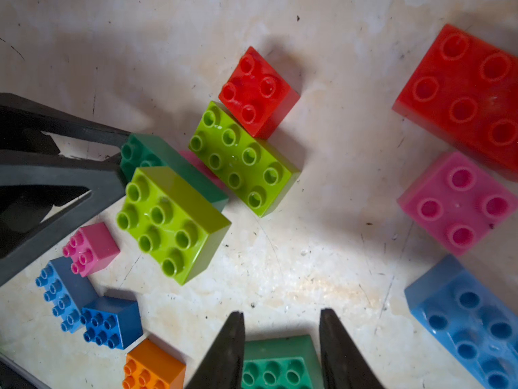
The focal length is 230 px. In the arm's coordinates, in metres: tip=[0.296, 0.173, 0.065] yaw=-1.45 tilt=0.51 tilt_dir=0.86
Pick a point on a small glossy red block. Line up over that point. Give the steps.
Small glossy red block: at (257, 96)
Where the gripper would land: (310, 276)
Offset right in the picture: about -0.025 m
Offset up in the picture: about 0.100 m
Picture right, in the arm's axes = (cos(yaw), sin(yaw)) = (cos(-1.45), sin(-1.45)) = (0.121, -0.993)
Picture up, in the arm's axes = (-sin(yaw), cos(yaw)) = (0.993, 0.121)
Move = offset right * picture right + offset up * picture up = -0.025 * (0.121, -0.993) + 0.100 * (0.993, 0.121) = (0.096, 0.037) m
Goal = tip + move = (0.296, 0.173) + (0.096, 0.037) = (0.392, 0.210) m
Distance to move = sqrt(0.096^2 + 0.037^2) = 0.103 m
Lined up to begin with (within 0.02 m)? 0.103 >= 0.02, so no
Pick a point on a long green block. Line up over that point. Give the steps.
Long green block: at (257, 173)
Where the gripper would land: (310, 276)
Offset right in the picture: about -0.026 m
Offset up in the picture: about 0.062 m
Picture right, in the arm's axes = (cos(yaw), sin(yaw)) = (cos(-1.45), sin(-1.45)) = (0.121, -0.993)
Picture up, in the arm's axes = (-sin(yaw), cos(yaw)) = (0.993, 0.121)
Move = offset right * picture right + offset up * picture up = -0.026 * (0.121, -0.993) + 0.062 * (0.993, 0.121) = (0.058, 0.033) m
Goal = tip + move = (0.296, 0.173) + (0.058, 0.033) = (0.354, 0.206) m
Distance to move = sqrt(0.058^2 + 0.033^2) = 0.067 m
Lined up to begin with (within 0.02 m)? 0.067 >= 0.02, so no
